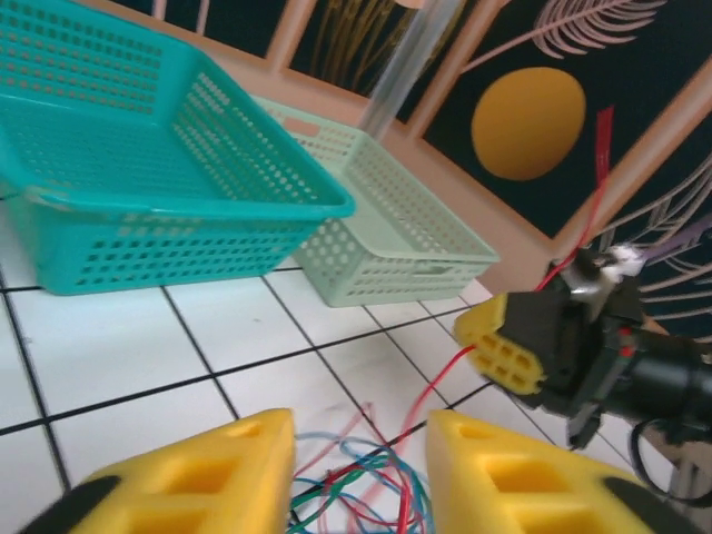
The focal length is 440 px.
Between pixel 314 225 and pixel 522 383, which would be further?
pixel 314 225

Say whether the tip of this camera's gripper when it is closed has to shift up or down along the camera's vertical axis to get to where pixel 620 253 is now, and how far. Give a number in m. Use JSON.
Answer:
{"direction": "up", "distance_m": 0.046}

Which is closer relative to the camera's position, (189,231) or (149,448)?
(149,448)

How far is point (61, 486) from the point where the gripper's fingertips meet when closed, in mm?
199

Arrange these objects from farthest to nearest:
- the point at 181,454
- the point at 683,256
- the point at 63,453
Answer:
the point at 683,256 → the point at 63,453 → the point at 181,454

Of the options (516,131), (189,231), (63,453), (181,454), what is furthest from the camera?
(516,131)

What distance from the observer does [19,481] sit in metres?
0.205

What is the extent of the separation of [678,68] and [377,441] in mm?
611

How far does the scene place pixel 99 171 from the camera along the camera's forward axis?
420mm

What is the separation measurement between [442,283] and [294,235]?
0.228 metres

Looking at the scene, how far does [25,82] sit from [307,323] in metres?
0.375

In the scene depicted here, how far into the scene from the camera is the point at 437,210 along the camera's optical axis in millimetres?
632

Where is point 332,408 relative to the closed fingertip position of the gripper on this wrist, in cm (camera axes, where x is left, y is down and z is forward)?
(1.8, 7.3, 24.4)

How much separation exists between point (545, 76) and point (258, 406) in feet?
2.138

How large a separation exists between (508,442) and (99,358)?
0.274 m

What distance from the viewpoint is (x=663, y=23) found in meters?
0.576

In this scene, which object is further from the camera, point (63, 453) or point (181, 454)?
point (63, 453)

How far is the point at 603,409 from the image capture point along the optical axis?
0.259m

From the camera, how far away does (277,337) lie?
0.369 metres

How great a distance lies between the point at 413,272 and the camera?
46.5 centimetres

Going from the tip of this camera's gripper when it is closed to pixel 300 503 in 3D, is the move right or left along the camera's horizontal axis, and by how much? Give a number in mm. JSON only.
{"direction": "left", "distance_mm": 33}

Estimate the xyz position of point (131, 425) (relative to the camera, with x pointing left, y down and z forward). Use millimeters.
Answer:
(128, 90, 252)

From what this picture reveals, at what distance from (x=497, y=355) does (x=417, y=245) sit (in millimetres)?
386

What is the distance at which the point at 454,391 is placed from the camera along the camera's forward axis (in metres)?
0.435

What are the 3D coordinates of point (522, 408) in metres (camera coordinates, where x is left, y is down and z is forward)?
(-0.181, 0.150, 0.471)

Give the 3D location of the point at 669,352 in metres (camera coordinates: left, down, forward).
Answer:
(-0.179, 0.047, 0.247)

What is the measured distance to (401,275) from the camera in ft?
1.507
